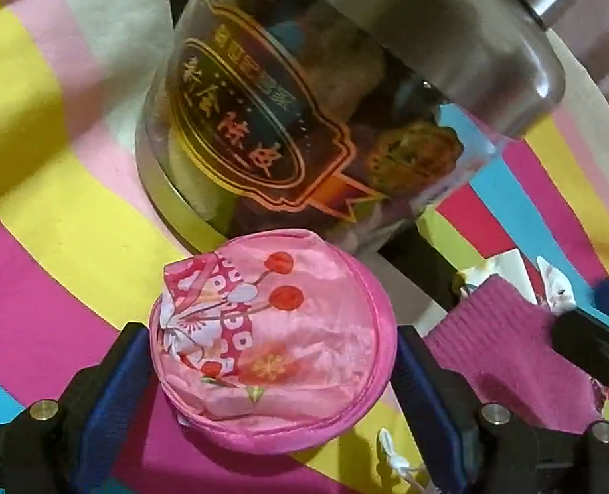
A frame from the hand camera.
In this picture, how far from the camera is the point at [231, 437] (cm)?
9.2 cm.

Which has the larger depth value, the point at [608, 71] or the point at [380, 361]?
The point at [608, 71].

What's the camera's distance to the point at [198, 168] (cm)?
14.4 cm.

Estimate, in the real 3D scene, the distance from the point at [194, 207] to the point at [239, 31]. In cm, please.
7.2 cm.

